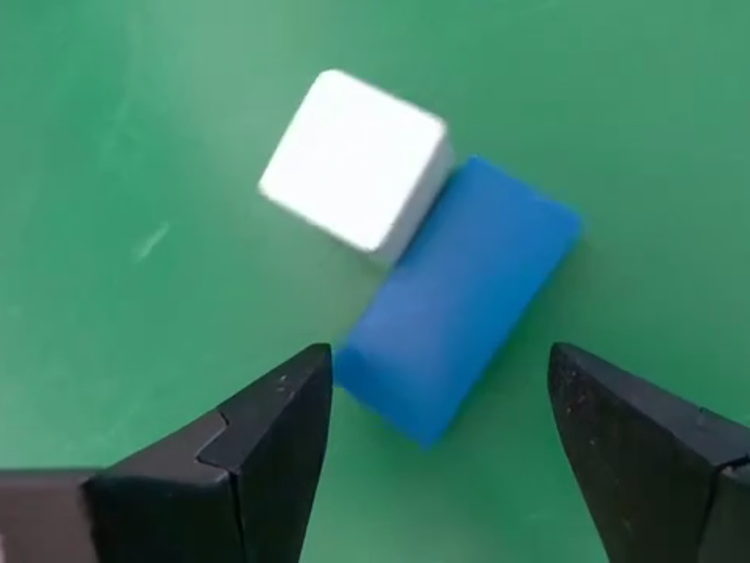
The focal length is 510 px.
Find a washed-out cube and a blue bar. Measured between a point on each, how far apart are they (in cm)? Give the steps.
Washed-out cube: pixel (357, 160), depth ≈ 10.1 cm
Blue bar: pixel (458, 297), depth ≈ 11.2 cm
Difference across the image ≈ 3.5 cm
Depth difference = 11.2 - 10.1 = 1.1 cm
Straight-line distance = √(difference across the image² + depth difference²) = √(3.5² + 1.1²) = 3.7 cm
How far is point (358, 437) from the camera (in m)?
0.126
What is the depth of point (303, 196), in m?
0.102
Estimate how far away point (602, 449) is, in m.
0.084
